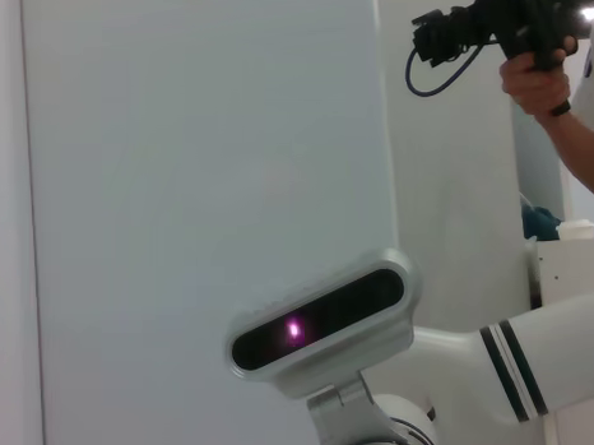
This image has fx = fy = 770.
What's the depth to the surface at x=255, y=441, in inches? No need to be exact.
31in.
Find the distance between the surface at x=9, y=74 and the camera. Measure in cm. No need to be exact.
80cm.
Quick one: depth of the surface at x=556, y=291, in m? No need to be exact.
1.80m.
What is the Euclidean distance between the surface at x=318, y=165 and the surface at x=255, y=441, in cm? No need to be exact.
29cm.
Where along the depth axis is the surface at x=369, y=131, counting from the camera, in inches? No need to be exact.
32in.
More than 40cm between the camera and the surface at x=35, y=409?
Yes.
